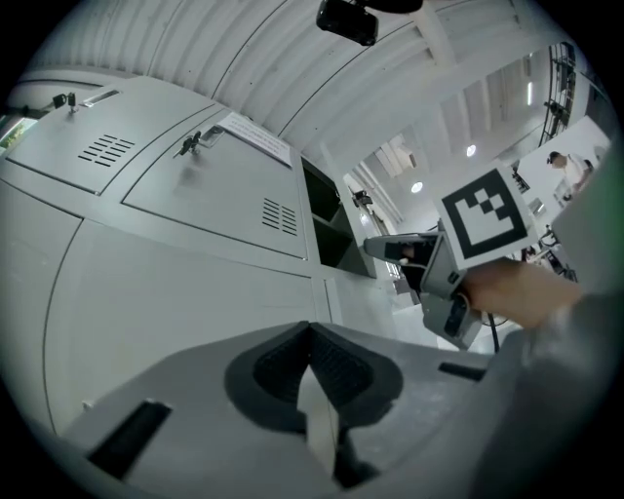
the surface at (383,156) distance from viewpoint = 385.1 centimeters
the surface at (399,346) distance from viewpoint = 6.4 centimeters
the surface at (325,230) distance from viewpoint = 49.6 centimeters
